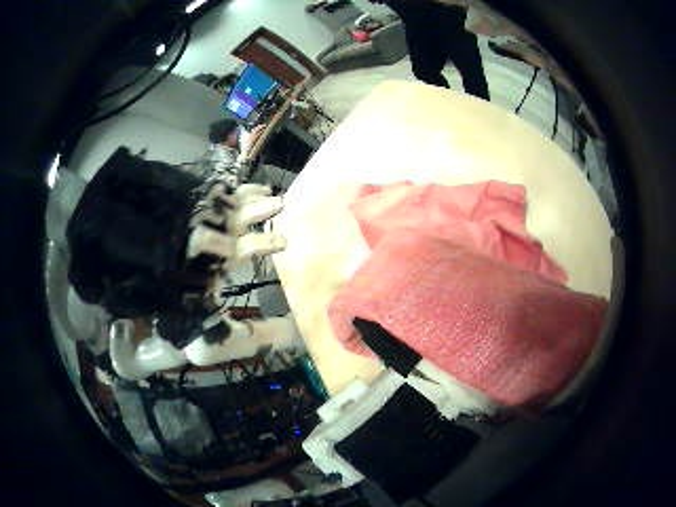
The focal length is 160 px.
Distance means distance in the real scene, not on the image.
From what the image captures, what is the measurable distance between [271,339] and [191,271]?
327mm

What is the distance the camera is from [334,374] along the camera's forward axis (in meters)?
0.302

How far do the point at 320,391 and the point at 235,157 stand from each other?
66.59 inches

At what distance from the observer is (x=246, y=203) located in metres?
0.140

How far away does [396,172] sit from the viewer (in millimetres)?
306

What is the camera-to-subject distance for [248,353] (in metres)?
0.298

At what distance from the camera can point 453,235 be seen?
0.599ft

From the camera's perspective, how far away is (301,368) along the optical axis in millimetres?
429

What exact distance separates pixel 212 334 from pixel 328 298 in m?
0.250

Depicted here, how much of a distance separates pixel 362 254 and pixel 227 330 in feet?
0.880

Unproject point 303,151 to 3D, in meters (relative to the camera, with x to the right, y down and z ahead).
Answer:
(-0.387, -1.289, 1.867)

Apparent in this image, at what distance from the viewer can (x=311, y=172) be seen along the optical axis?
507mm

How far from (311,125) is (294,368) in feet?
9.270

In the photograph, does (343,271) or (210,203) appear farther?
(343,271)

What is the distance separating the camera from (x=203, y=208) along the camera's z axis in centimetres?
10.6

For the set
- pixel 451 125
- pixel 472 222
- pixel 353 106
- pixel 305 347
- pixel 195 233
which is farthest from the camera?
pixel 353 106

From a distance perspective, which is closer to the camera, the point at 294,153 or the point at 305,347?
the point at 305,347

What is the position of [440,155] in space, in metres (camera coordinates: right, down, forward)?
(0.213, -0.186, 0.246)

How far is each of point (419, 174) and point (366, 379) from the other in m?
0.420

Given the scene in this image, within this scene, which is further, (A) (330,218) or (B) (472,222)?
(A) (330,218)

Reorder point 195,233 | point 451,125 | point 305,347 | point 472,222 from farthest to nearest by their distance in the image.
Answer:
point 305,347 > point 451,125 > point 472,222 > point 195,233

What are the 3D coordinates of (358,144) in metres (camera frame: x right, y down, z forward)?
(0.071, -0.293, 0.394)

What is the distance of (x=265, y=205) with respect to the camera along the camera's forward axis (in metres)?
0.134
